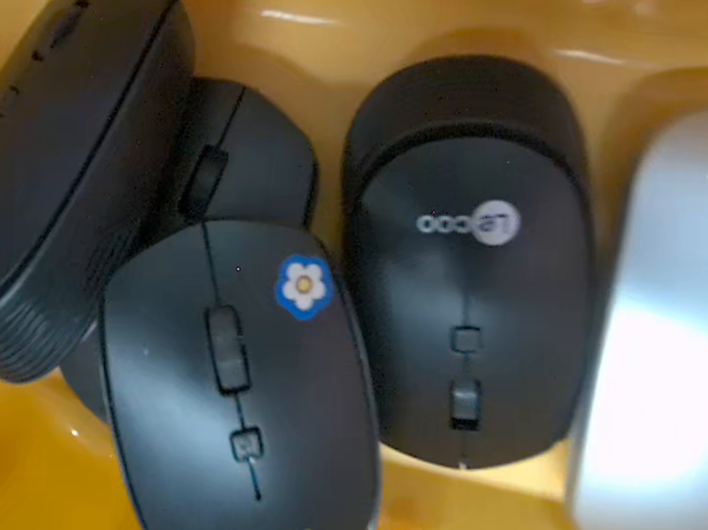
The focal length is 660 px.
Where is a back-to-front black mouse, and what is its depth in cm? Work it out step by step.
Position in the image: (468, 265)
Endpoints: (447, 58), (493, 467)
Span in pixels = √((493 − 447)² + (467 − 58)²) = 412 px
Actual span ≈ 9.5 cm
Depth = focal length × actual span / span in pixels = 660 × 9.5 / 412 = 15.2 cm
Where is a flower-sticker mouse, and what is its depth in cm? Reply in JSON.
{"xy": [240, 407], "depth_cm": 14.4}
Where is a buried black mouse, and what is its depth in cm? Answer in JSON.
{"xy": [245, 152], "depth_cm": 16.2}
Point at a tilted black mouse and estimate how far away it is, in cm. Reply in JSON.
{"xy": [61, 162], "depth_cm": 14.1}
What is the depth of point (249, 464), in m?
0.146
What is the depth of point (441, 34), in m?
0.166
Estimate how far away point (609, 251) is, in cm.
16.7
